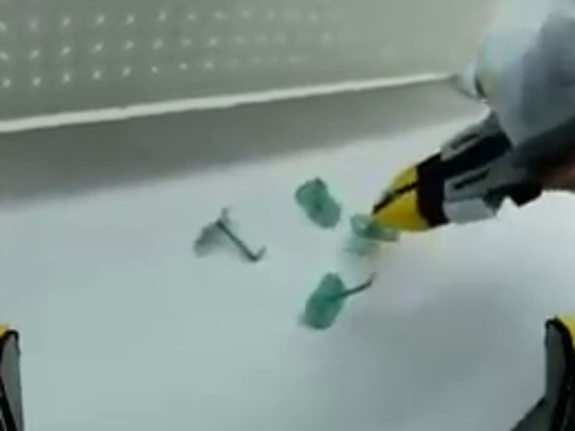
**Question:** Find the glossy white tabletop. Give the pixel, then the depth in inches.
**Answer:** (116,390), 9.9 in

**Question:** Work out how far the spot at pixel (474,354) is from the camera's viewpoint.
**Answer:** About 13.1 in from the camera.

